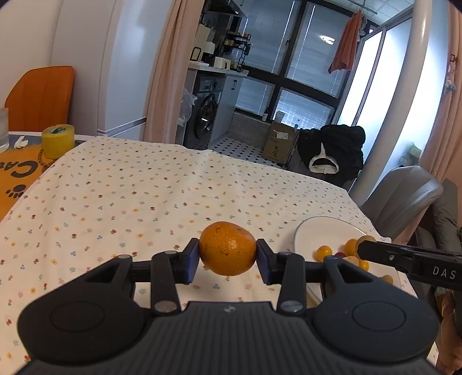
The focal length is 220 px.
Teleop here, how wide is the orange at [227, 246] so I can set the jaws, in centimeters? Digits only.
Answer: 3.6
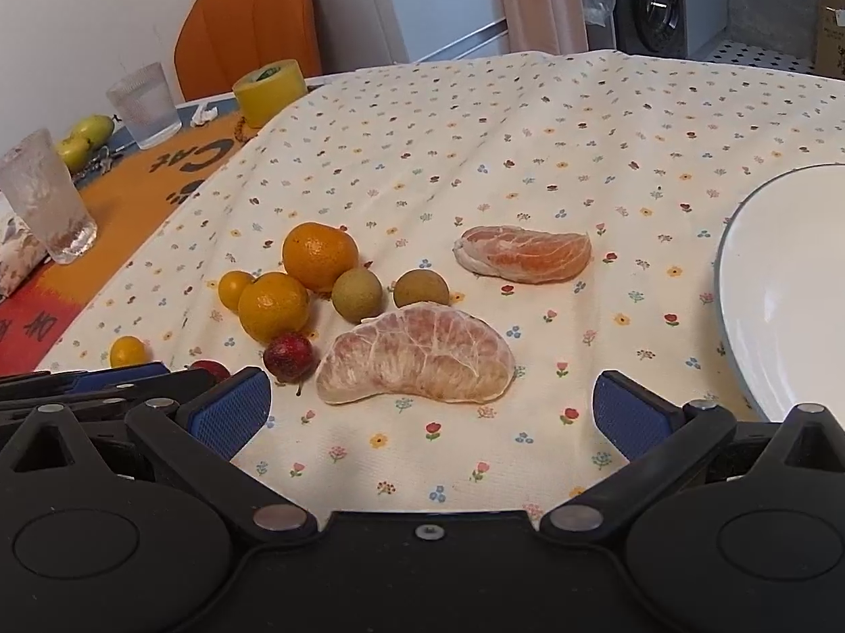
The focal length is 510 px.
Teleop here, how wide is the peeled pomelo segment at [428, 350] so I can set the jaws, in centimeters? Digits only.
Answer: 4.2
